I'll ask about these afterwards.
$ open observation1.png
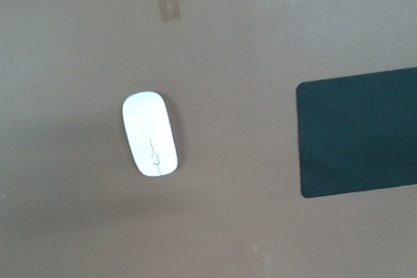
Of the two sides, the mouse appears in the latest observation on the left.
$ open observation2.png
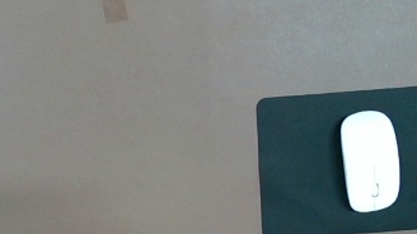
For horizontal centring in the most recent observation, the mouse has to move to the left.
